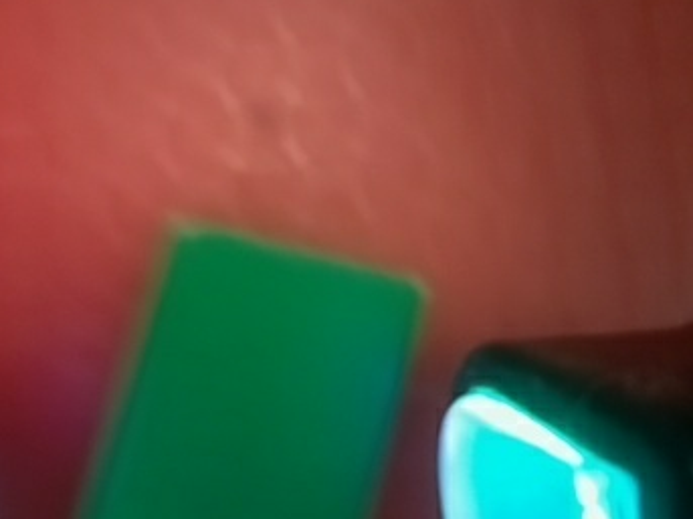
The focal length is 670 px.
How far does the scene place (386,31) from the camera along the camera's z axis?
0.320ft

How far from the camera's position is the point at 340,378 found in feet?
0.31

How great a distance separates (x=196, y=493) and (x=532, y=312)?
0.05 metres

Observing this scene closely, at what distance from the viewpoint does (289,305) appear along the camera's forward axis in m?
0.09

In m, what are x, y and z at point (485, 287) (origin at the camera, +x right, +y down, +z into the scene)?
(0.020, 0.004, 0.101)

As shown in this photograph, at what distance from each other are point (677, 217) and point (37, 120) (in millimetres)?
96

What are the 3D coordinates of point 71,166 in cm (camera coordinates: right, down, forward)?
(-3.8, -1.3, 8.8)

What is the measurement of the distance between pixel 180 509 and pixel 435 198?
0.06 metres

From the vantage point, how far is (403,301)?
97 mm

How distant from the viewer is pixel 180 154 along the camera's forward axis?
9.1 centimetres

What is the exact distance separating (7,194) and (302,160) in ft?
0.14

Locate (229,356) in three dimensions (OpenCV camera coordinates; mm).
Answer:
(-16, 13, 91)

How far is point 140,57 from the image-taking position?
0.09 m

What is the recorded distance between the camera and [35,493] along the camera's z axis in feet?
0.29

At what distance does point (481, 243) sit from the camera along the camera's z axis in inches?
3.99

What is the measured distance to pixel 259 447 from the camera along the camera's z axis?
93mm

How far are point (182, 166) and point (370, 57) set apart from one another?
3.2cm

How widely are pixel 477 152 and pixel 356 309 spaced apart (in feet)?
0.10
